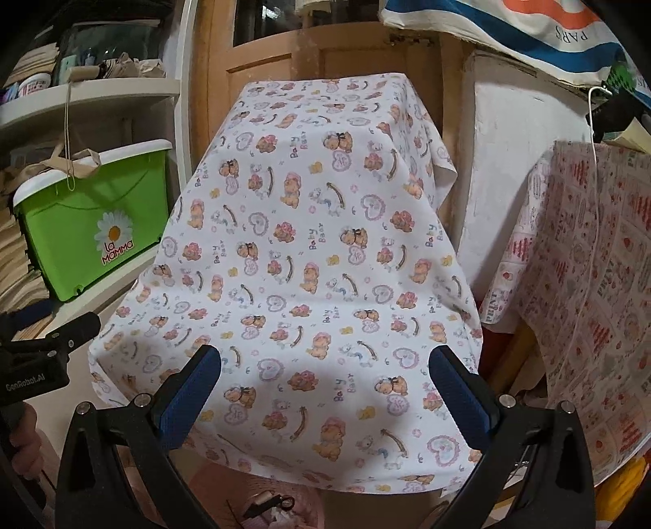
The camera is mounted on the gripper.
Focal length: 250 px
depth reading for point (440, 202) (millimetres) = 491
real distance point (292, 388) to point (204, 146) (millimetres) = 769
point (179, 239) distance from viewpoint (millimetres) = 356
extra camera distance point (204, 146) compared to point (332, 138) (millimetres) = 376
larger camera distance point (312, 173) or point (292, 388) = point (312, 173)
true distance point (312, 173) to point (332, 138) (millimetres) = 56
